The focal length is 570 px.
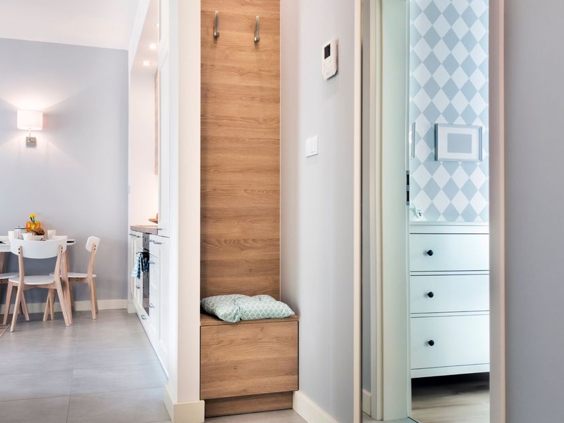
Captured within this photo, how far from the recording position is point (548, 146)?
1.23 metres

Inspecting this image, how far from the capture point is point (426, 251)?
1.60 m

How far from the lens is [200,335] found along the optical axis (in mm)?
2613

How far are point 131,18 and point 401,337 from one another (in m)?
4.67

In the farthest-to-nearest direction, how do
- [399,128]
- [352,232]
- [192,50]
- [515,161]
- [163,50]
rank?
[163,50]
[192,50]
[352,232]
[399,128]
[515,161]

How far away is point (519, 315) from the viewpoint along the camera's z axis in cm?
130

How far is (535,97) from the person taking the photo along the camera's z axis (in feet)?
4.14

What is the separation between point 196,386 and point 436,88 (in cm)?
175

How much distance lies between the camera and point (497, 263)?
1.36 meters

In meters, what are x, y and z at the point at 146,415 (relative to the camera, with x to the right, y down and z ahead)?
(-0.64, 0.96, 2.68)

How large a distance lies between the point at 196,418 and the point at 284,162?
52.1 inches

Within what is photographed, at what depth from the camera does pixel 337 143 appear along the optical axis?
232 cm

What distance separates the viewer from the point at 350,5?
2.18 metres

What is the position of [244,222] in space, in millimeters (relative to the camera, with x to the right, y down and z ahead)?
(-199, 56, 2992)

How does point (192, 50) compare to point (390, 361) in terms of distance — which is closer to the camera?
point (390, 361)

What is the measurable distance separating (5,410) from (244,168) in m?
1.64

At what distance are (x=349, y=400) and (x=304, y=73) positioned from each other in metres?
1.48

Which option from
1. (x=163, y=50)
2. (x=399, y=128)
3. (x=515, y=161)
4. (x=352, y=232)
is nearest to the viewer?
(x=515, y=161)

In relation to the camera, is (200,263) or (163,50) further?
(163,50)

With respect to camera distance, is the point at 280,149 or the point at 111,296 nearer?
the point at 280,149

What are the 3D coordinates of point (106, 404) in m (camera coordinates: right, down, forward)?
(-0.87, 0.96, 2.84)

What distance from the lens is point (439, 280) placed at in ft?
5.13

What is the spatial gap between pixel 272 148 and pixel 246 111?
24cm
